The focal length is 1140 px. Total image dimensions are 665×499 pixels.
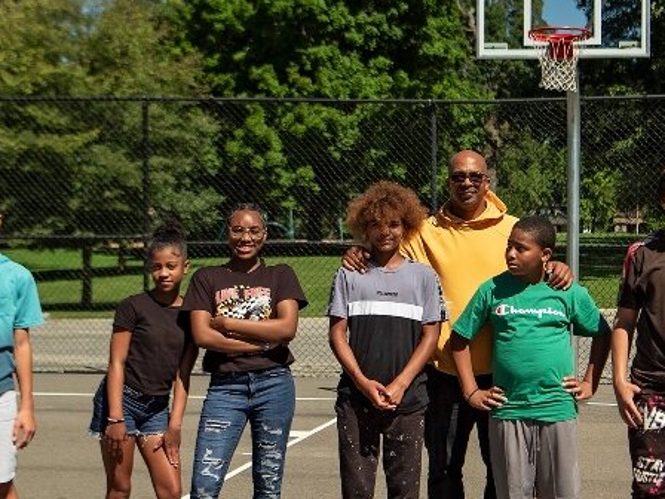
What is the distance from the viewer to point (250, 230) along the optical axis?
5150 millimetres

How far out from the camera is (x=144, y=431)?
5.20m

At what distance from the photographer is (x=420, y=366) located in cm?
501

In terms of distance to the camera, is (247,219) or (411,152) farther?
(411,152)

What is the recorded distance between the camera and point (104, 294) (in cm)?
2478

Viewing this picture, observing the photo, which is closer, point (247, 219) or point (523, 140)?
point (247, 219)

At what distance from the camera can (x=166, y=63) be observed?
2454 cm

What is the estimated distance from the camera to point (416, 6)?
34.8 meters

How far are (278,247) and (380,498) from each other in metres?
12.0

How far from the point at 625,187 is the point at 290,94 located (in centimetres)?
1819

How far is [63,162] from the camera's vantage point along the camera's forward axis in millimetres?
19726

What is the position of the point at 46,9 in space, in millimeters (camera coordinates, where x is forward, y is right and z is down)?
(22676, -5541, -4659)

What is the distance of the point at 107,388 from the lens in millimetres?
5117

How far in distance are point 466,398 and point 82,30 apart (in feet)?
63.8

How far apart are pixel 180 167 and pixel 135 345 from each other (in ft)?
50.8

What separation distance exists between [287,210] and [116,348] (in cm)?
1897

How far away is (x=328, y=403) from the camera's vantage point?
1096 cm

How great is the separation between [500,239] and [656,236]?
74 centimetres

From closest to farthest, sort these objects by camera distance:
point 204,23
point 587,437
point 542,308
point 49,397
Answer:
point 542,308 → point 587,437 → point 49,397 → point 204,23

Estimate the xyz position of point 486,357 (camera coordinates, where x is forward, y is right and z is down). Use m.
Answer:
(5.24, 0.71, 0.50)

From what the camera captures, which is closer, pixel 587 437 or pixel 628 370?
pixel 628 370

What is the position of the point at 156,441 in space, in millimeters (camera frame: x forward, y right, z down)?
(5190, -794, 871)

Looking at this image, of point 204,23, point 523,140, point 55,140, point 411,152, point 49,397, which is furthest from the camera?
point 204,23
